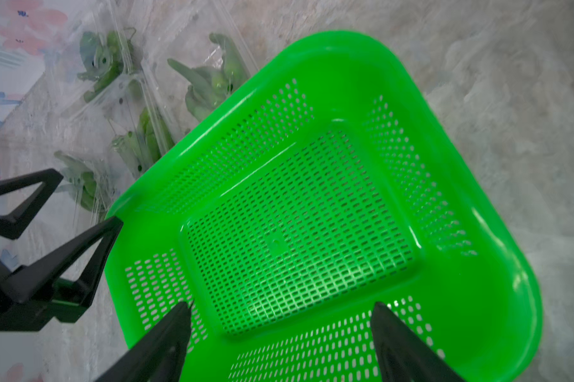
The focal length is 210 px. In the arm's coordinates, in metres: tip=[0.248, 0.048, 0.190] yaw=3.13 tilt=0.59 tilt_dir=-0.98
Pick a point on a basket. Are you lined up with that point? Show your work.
Basket: at (315, 207)
Spot straight below the gripper: (338, 238)
Offset right in the picture: about -0.027 m
Offset up in the picture: about 0.034 m
Picture right, in the arm's axes = (cos(yaw), sin(yaw)) = (cos(3.13), sin(3.13)) = (-1.000, 0.012)
Picture up, in the arm's axes = (-sin(yaw), cos(yaw)) = (-0.012, -1.000)
Move = offset right * picture right + offset up * picture up = -0.027 * (-1.000, 0.012) + 0.034 * (-0.012, -1.000) = (0.027, -0.034) m
Goal = tip + move = (0.248, 0.048) + (0.027, -0.034) = (0.275, 0.014) m
Length of the move = sqrt(0.027^2 + (-0.034)^2) = 0.043 m
Lined up (within 0.02 m)? 0.043 >= 0.02, so no
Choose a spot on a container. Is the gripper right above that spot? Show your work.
Container: at (184, 43)
Spot straight below the gripper: (338, 238)
Offset right in the picture: about -0.236 m
Offset up in the picture: about 0.266 m
Picture right, in the arm's axes = (cos(yaw), sin(yaw)) = (cos(3.13), sin(3.13)) = (-1.000, 0.012)
Picture up, in the arm's axes = (-sin(yaw), cos(yaw)) = (-0.012, -1.000)
Move = offset right * picture right + offset up * picture up = -0.236 * (-1.000, 0.012) + 0.266 * (-0.012, -1.000) = (0.233, -0.269) m
Goal = tip + move = (0.248, 0.048) + (0.233, -0.269) = (0.481, -0.221) m
Length of the move = sqrt(0.233^2 + (-0.269)^2) = 0.356 m
Lined up (within 0.02 m)? 0.356 >= 0.02, so no
